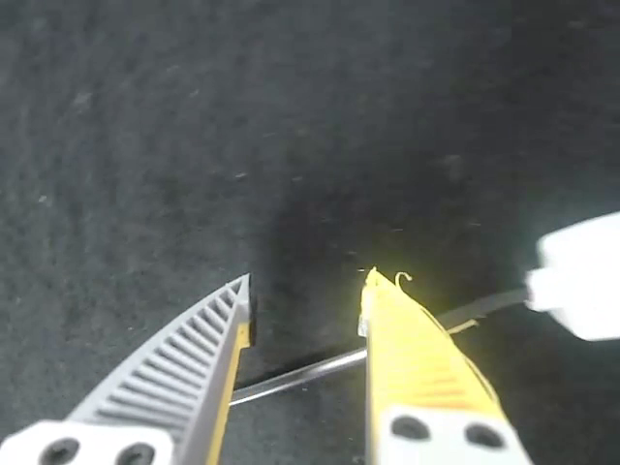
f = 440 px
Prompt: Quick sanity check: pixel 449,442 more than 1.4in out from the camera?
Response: Yes

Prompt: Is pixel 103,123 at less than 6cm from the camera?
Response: No

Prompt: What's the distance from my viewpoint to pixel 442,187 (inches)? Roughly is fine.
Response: 5in

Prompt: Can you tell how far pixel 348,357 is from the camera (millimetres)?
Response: 140mm

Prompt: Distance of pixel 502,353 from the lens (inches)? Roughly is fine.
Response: 6in

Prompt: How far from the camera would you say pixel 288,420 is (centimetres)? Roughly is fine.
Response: 15cm

